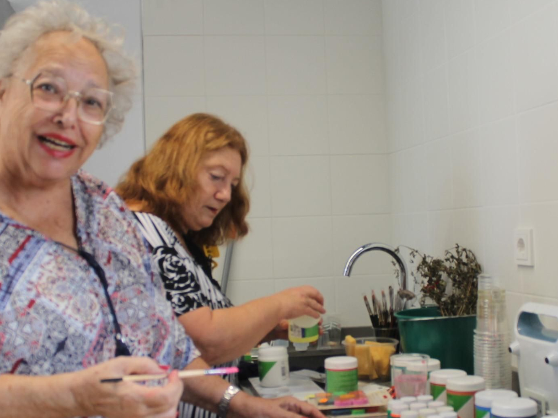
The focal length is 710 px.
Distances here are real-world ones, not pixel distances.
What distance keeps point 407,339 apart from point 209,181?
2.09 feet

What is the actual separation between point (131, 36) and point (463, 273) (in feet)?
5.21

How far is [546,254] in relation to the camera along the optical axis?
65.5 inches

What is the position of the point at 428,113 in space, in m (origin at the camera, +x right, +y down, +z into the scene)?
(0.51, -0.33, 2.39)

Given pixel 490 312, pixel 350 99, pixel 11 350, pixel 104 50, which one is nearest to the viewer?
pixel 11 350

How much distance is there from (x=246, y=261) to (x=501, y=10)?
137cm

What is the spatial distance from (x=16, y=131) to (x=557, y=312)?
1.04m

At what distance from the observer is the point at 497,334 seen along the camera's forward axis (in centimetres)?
157

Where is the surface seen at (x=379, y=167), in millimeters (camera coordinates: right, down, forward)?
(407, -166, 2858)

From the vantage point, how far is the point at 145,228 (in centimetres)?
152

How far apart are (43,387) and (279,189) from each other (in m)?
1.94

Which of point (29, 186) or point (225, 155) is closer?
point (29, 186)

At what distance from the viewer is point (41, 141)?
3.47 ft

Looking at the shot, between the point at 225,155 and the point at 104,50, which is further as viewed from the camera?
the point at 225,155

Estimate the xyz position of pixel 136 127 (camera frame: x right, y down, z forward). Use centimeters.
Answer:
(-55, -32, 276)

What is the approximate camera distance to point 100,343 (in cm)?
109

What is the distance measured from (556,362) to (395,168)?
149cm

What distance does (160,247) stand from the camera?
152 centimetres

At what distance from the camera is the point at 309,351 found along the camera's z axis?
2128mm

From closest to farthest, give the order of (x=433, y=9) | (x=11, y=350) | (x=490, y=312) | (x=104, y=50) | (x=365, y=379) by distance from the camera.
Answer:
1. (x=11, y=350)
2. (x=104, y=50)
3. (x=490, y=312)
4. (x=365, y=379)
5. (x=433, y=9)

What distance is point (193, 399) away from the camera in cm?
149

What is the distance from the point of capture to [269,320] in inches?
63.5

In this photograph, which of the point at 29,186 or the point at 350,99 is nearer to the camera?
the point at 29,186
